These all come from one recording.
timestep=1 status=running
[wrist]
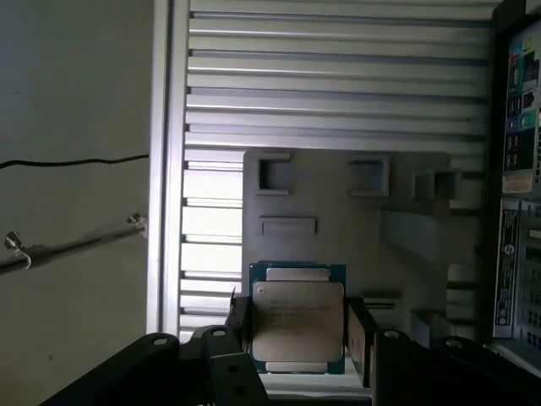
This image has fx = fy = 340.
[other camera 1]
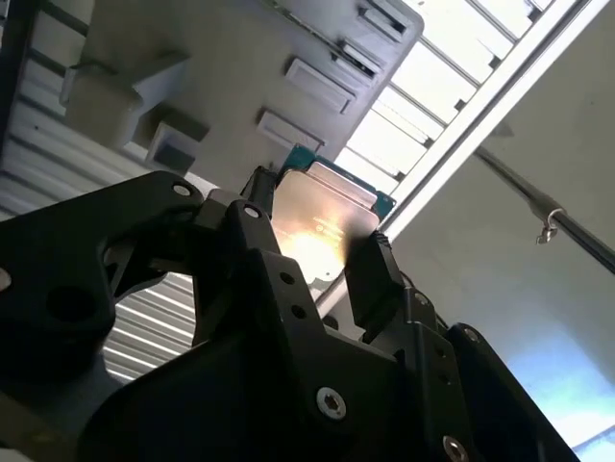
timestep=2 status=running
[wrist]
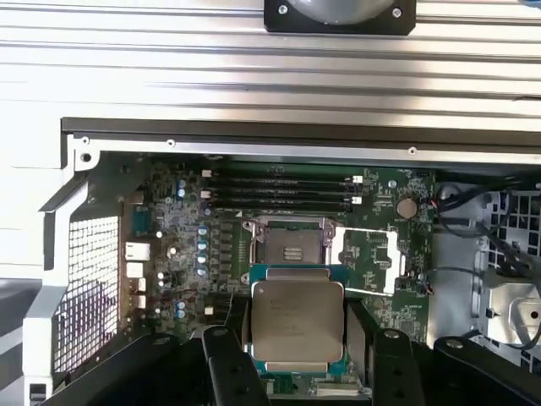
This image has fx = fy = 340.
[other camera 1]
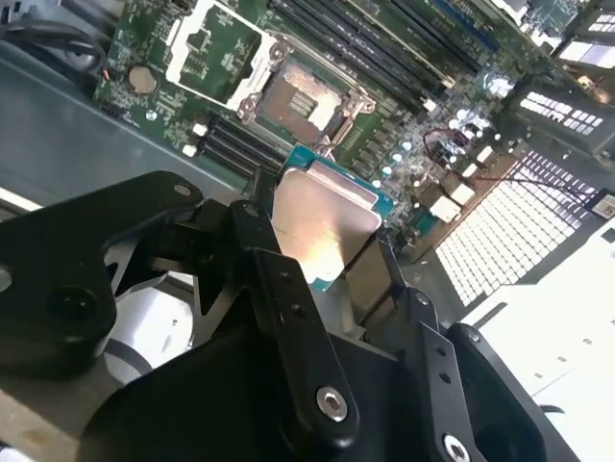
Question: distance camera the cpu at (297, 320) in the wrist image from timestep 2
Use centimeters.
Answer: The distance from the camera to the cpu at (297, 320) in the wrist image from timestep 2 is 15.6 cm.

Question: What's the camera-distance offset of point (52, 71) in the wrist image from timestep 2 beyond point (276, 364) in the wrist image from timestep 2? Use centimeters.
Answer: The depth of point (52, 71) in the wrist image from timestep 2 minus the depth of point (276, 364) in the wrist image from timestep 2 comes out to 3.3 cm.

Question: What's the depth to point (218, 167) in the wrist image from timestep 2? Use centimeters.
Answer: The z-distance from the camera to point (218, 167) in the wrist image from timestep 2 is 33.7 cm.

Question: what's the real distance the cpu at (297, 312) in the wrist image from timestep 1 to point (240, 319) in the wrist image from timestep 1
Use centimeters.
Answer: The cpu at (297, 312) in the wrist image from timestep 1 and point (240, 319) in the wrist image from timestep 1 sit about 3.2 cm from each other.

